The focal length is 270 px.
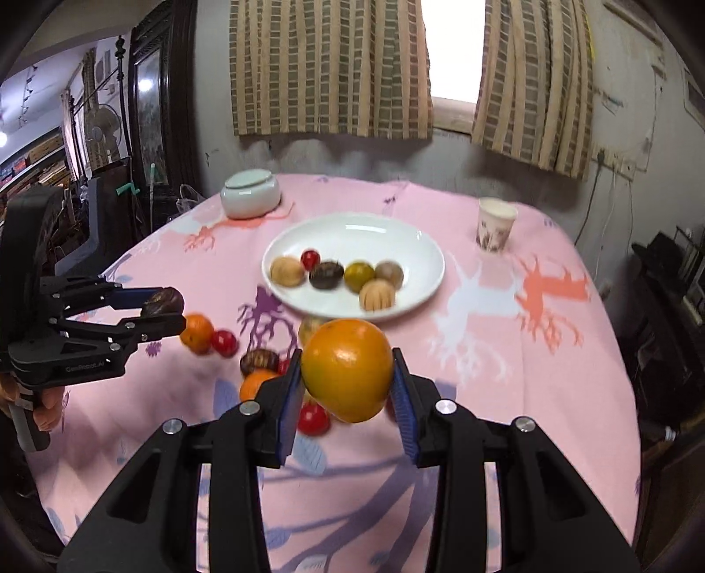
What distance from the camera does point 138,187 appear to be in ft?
4.237

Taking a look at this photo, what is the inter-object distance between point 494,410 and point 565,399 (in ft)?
0.303

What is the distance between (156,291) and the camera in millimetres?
188

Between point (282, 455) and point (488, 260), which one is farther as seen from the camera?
point (488, 260)

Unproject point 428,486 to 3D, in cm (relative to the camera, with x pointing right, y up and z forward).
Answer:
(6.6, -16.4, 17.3)

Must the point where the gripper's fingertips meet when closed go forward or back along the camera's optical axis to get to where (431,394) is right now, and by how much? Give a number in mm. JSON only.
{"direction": "back", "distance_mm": 46}

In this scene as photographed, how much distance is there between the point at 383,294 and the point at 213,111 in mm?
1512

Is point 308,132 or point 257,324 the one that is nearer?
point 257,324

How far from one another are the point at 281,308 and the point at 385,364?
0.258m

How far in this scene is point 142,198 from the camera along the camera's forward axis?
1348 mm

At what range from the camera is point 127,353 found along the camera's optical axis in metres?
0.122

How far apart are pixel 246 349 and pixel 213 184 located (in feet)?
4.968

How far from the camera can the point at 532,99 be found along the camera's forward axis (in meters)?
0.551

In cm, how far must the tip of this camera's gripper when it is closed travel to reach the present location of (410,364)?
16.3

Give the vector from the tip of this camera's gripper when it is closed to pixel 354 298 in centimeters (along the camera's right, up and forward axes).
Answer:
(0.6, 2.3, 21.6)

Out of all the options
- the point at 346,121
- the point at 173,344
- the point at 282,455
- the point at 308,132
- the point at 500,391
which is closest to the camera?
the point at 282,455

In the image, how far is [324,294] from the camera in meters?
0.352

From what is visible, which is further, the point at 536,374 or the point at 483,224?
the point at 483,224

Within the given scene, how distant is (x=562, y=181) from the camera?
2.521 ft

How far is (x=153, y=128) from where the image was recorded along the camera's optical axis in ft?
3.493

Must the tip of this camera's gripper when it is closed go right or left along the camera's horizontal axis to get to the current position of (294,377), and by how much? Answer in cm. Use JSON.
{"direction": "left", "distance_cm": 2.1}

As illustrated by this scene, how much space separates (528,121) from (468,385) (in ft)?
2.813

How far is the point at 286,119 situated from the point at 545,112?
1031 millimetres

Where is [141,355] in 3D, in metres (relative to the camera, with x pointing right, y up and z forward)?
(-0.270, -0.088, 0.268)

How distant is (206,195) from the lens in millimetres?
1489

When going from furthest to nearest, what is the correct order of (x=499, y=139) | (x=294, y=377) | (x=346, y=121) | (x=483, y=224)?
(x=346, y=121) → (x=499, y=139) → (x=483, y=224) → (x=294, y=377)

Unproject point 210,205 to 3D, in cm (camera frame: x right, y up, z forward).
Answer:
(-35.4, 21.1, 60.6)
